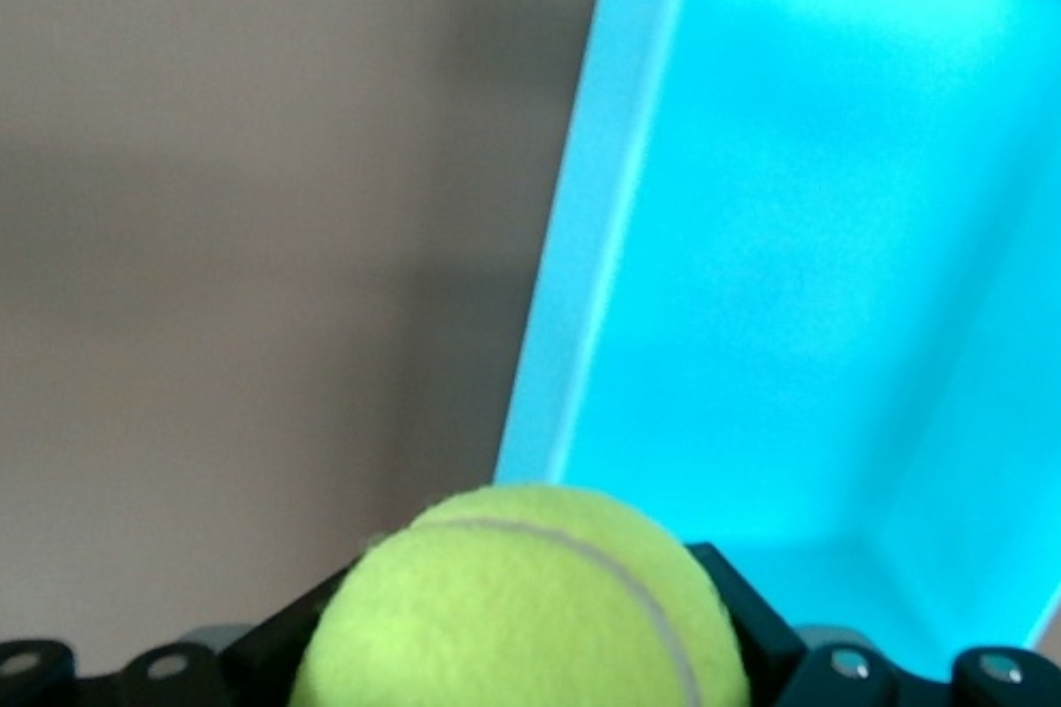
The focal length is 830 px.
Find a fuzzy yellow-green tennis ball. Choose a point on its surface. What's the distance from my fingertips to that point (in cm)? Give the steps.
Where the fingertips would meet: at (550, 568), depth ≈ 16.4 cm
Fuzzy yellow-green tennis ball: at (517, 641), depth ≈ 9.6 cm
Ahead = object depth − fingertip depth = 9.6 − 16.4 = -6.8 cm
Right of the fingertips ≈ 0.1 cm
Down from the fingertips ≈ -1.6 cm
Distance = √(ahead² + right² + down²) = √((-6.8)² + 0.1² + (-1.6)²) = 7.0 cm
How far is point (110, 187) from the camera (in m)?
0.272
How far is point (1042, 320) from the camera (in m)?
0.364
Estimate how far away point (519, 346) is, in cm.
33.2
